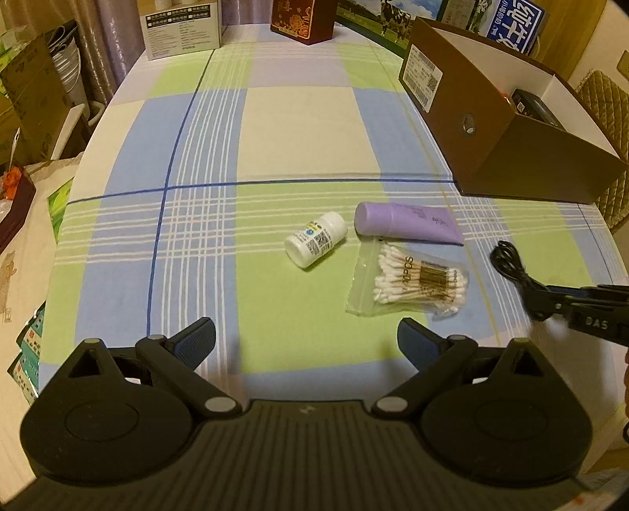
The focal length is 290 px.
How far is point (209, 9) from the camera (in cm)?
33.4
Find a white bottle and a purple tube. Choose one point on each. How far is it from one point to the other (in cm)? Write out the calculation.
White bottle: at (316, 244), depth ≈ 22.0 cm
Purple tube: at (405, 226), depth ≈ 24.3 cm
Gap across the image ≈ 7.9 cm
Depth gap = 24.3 - 22.0 = 2.3 cm
Distance = √(gap across the image² + depth gap²) = √(7.9² + 2.3²) = 8.2 cm
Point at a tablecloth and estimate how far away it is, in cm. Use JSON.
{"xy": [307, 130], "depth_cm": 31.5}
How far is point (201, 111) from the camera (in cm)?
32.0
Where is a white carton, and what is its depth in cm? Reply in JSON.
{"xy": [181, 28], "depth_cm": 34.8}
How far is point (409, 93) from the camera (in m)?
0.373
